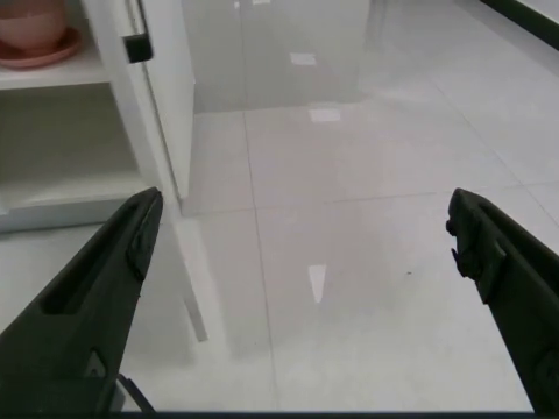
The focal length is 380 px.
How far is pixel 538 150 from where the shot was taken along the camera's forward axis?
3.791 ft

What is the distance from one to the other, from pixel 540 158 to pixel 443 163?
314 millimetres

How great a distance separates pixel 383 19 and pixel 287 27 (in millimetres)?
880

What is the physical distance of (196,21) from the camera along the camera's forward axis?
3.746 ft

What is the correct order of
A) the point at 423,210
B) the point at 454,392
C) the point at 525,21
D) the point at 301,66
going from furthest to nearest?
the point at 525,21
the point at 301,66
the point at 423,210
the point at 454,392

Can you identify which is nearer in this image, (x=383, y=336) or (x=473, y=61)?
(x=383, y=336)

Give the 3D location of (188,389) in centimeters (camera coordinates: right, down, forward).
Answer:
(-16.7, 32.8, 68.4)

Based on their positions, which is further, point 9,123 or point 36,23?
point 9,123

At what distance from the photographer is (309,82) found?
4.403 feet

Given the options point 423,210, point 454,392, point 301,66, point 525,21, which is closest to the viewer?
point 454,392

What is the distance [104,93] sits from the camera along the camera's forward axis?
1.070 m

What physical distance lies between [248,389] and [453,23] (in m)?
1.901

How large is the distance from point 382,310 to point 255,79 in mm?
895

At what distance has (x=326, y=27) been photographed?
3.990 feet

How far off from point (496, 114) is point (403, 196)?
0.574 metres

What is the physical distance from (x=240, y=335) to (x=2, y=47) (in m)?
0.716

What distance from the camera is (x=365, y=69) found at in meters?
1.492

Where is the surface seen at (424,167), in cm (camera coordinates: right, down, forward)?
(42.3, -12.5, 109.8)

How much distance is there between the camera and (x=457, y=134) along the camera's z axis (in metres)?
1.204

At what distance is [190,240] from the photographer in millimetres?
910

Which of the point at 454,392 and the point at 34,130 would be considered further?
the point at 34,130

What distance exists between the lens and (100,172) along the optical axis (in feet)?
2.886

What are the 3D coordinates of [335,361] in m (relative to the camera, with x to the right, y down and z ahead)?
(0.107, 0.289, 0.715)
